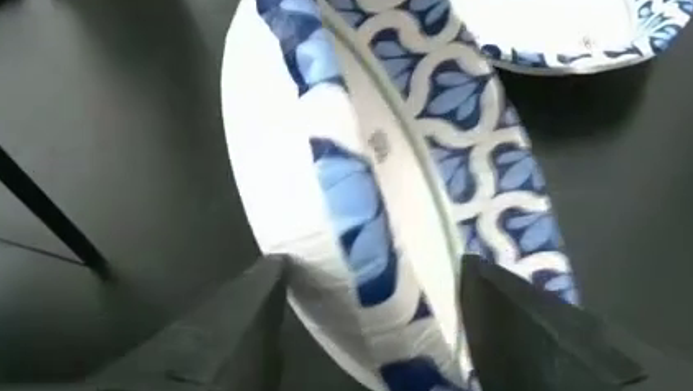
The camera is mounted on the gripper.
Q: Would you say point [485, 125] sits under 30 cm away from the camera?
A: yes
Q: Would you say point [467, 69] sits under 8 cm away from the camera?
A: no
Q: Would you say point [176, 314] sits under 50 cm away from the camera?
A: yes
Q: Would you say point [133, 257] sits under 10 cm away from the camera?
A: no
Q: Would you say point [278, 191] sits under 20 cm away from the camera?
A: yes
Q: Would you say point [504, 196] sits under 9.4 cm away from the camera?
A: no
